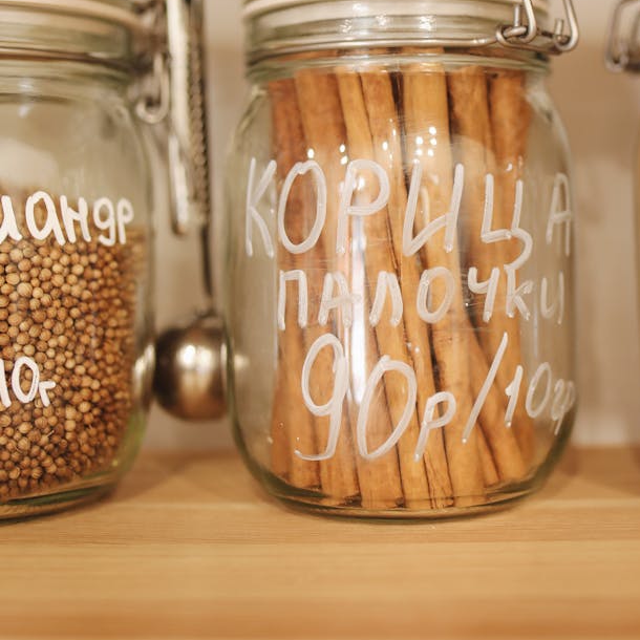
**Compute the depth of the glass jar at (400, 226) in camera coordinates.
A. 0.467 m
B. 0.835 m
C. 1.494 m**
A

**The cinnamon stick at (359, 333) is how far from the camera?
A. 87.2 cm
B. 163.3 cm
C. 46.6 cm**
C

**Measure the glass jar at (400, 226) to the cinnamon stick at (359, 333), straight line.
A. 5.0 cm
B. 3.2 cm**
B

